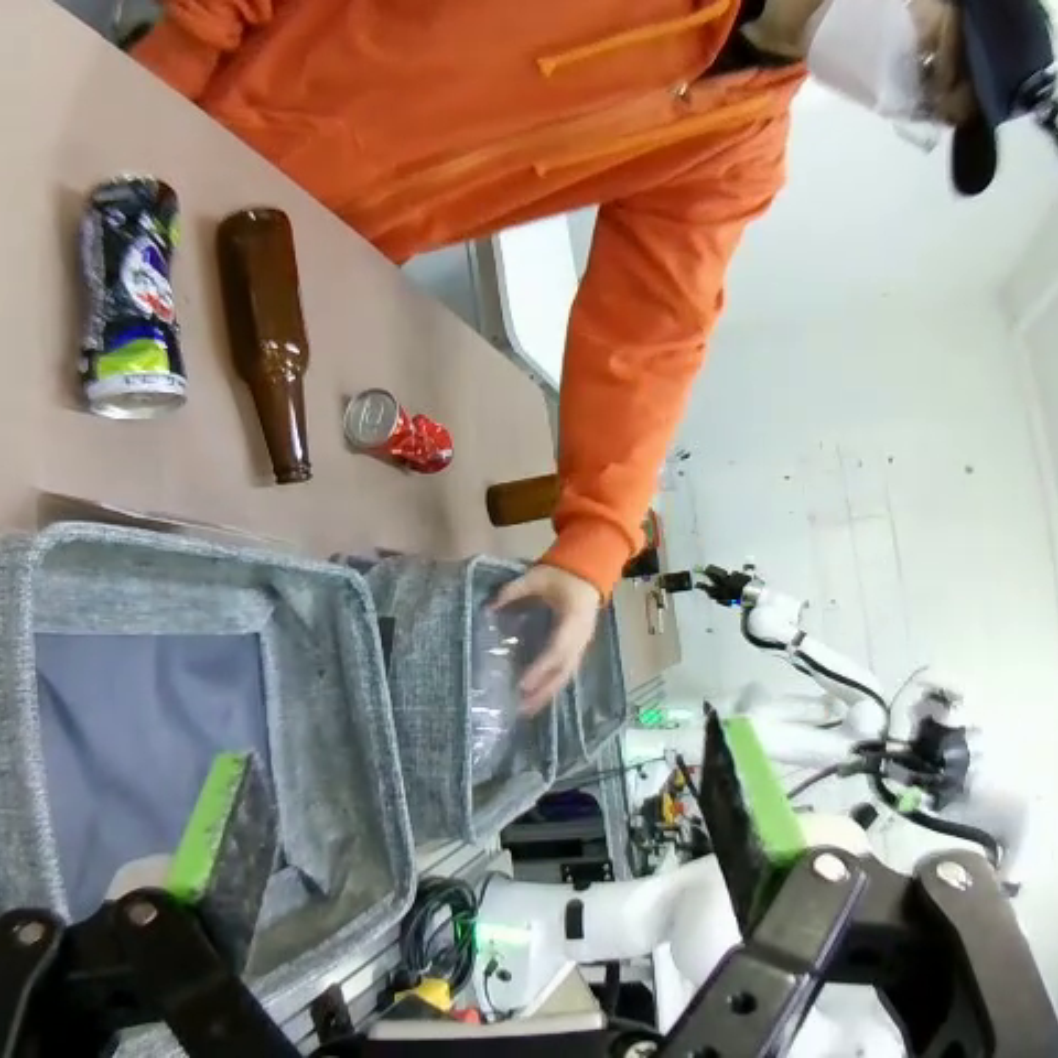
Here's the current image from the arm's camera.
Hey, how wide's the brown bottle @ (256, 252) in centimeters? around 5.2 cm
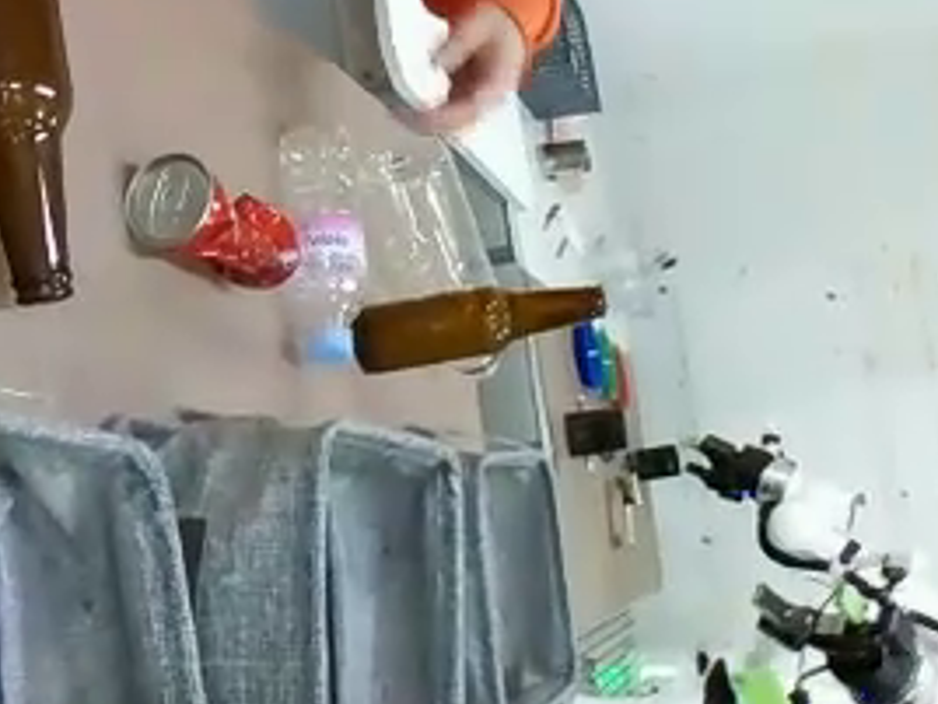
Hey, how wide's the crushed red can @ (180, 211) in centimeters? around 4.8 cm
